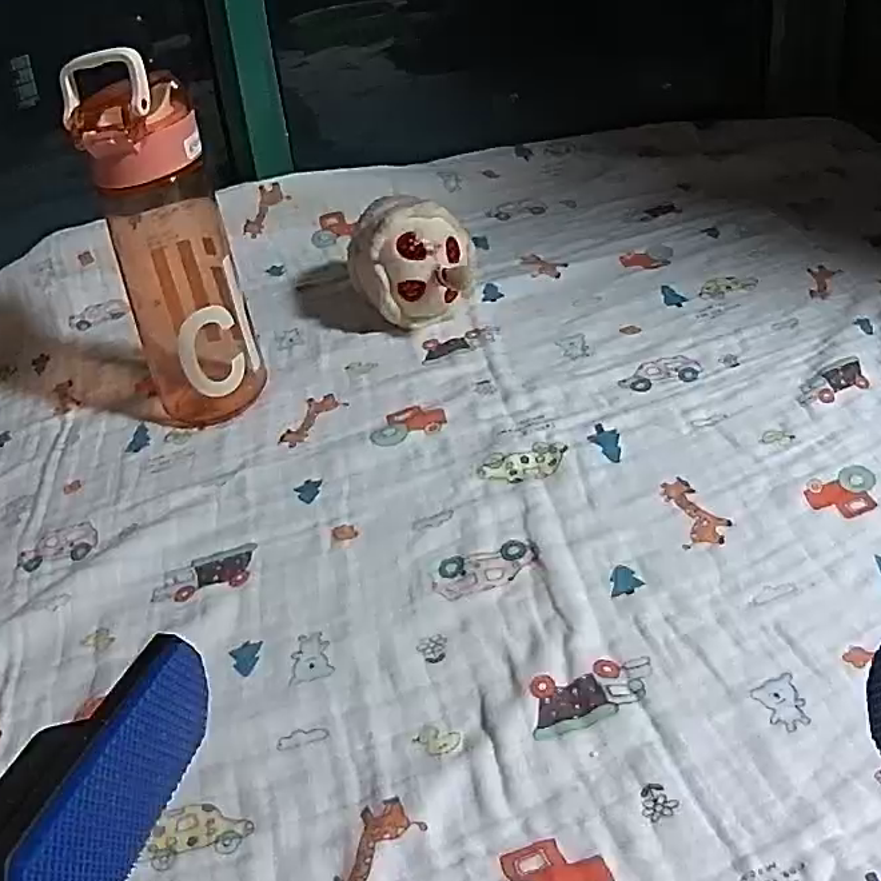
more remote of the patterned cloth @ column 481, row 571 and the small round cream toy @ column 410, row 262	The small round cream toy.
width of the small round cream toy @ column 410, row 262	9.3 cm.
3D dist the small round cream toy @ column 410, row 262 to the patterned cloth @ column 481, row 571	23.1 cm.
